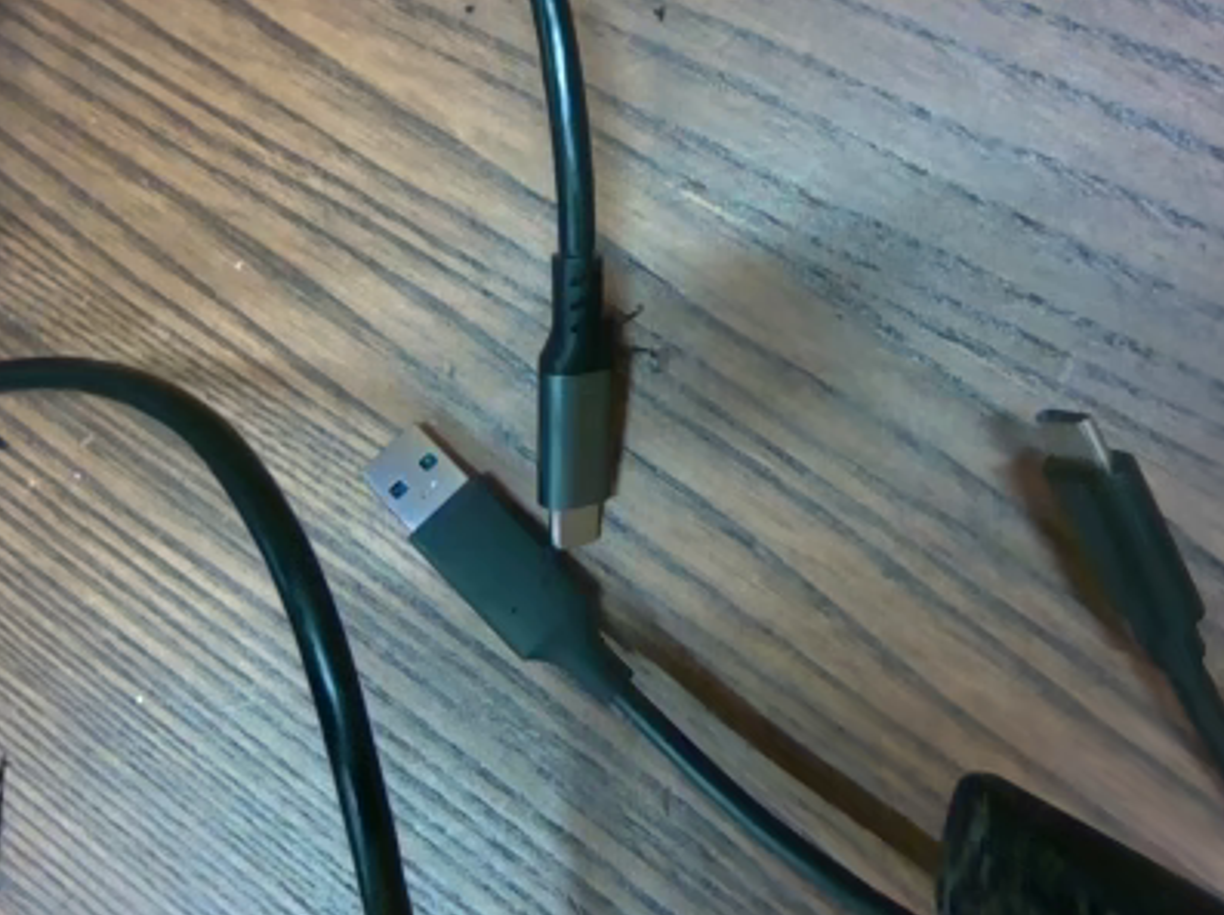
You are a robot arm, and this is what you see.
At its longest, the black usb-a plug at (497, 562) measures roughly 4.9 centimeters.
